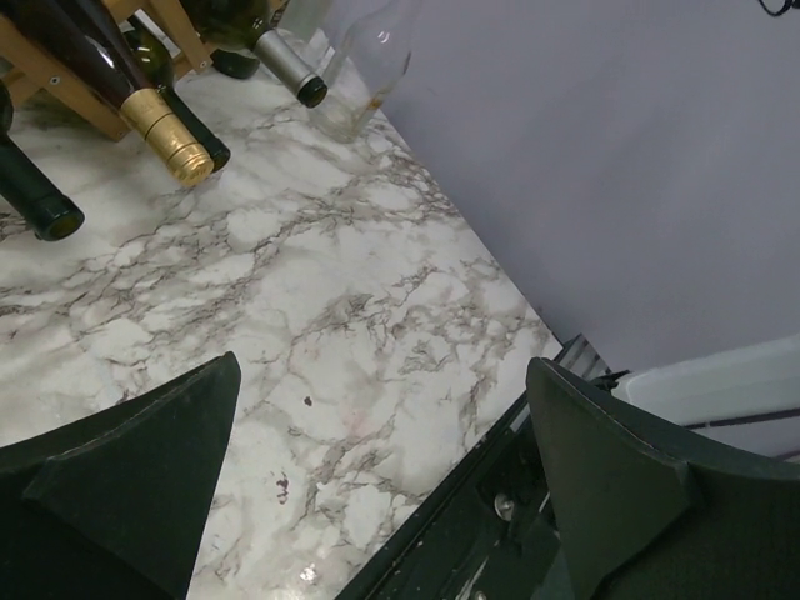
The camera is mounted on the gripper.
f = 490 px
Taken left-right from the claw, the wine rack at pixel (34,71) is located 26.1 cm left.
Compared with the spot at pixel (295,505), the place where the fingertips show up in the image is higher.
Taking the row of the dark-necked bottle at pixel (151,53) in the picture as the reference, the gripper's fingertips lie below it.
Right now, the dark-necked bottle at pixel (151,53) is 41.6 cm from the gripper tips.
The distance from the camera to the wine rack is 35.1 cm.
